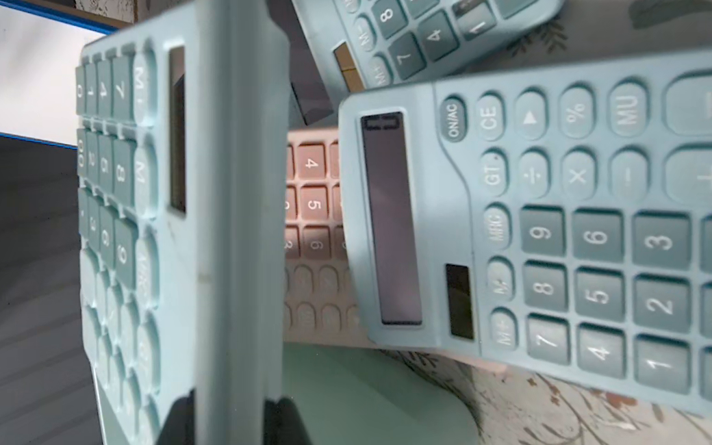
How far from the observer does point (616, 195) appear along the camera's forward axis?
194 millimetres

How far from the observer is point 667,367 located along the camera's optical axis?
0.683 feet

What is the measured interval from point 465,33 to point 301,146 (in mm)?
91

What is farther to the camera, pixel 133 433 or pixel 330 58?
pixel 330 58

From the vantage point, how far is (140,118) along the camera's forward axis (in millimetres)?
111

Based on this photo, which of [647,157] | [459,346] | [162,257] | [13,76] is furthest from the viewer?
[13,76]

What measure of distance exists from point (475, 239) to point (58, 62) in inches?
11.89

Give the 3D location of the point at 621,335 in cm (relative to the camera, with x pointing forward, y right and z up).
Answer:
(21.1, 9.5, -3.7)

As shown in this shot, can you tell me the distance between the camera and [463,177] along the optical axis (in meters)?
0.21

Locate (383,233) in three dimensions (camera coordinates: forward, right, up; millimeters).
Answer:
(231, 10, -4)

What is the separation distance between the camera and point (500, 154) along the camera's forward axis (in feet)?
0.67

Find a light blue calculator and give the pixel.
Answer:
(228,185)

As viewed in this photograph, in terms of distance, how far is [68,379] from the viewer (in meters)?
0.71

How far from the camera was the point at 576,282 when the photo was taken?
211 millimetres

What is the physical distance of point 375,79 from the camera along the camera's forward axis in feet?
0.82

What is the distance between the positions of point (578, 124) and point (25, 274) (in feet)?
2.46

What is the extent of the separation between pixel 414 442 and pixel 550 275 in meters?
0.11

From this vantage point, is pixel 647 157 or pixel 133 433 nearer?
pixel 133 433
